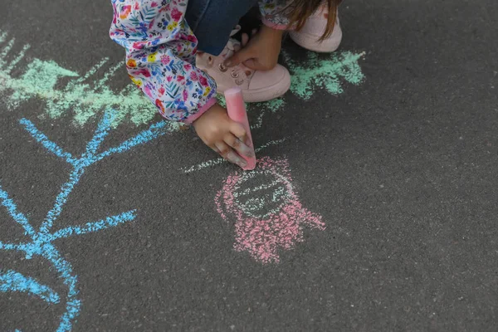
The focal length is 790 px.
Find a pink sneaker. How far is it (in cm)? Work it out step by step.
Location: (244, 75)
Opposite edges: (197, 56), (286, 91)
Apparent size = sqrt((286 - 197)^2 + (91 - 56)^2) = 96 px
Physical size ≈ 15.2 cm
Depth = focal length * physical size / apparent size = 790 * 15.2 / 96 = 125.1 cm
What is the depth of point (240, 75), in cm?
125.5
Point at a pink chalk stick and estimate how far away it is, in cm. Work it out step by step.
Location: (241, 119)
Opposite edges: (231, 88), (253, 168)
Apparent size = sqrt((253 - 231)^2 + (168 - 88)^2) = 83 px
Physical size ≈ 11.7 cm
Depth = focal length * physical size / apparent size = 790 * 11.7 / 83 = 111.4 cm
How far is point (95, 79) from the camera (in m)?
1.312
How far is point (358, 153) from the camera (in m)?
1.178
